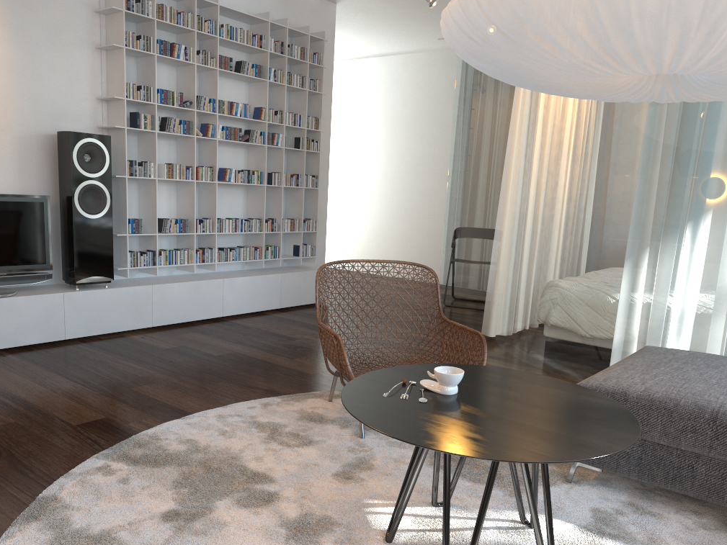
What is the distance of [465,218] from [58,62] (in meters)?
2.82

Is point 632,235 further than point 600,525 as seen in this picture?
Yes

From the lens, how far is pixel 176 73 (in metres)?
4.94

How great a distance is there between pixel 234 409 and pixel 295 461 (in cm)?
66

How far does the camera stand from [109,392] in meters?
3.17

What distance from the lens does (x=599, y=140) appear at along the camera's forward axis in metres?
3.39

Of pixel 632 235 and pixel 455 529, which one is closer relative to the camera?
pixel 455 529

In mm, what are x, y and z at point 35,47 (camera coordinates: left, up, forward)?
(2062, 1409, 4127)

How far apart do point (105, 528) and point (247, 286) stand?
3436mm

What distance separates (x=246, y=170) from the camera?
17.4 feet

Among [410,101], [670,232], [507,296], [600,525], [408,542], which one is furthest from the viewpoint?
[410,101]

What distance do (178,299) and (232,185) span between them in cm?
122

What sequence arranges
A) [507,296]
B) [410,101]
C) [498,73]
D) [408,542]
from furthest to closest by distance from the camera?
[410,101]
[507,296]
[498,73]
[408,542]

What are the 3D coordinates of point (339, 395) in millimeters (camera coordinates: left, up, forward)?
(128, -644, 3294)

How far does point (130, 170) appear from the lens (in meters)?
4.50

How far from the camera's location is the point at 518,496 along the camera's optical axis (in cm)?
204

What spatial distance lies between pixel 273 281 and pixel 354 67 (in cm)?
415

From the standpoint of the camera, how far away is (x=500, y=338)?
380 cm

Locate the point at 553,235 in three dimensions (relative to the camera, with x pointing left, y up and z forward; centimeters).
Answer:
(-106, 20, 357)

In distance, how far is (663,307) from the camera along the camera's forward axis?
3227 mm

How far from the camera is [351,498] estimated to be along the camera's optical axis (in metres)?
2.16

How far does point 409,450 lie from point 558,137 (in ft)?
6.36

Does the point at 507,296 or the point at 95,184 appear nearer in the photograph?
the point at 507,296
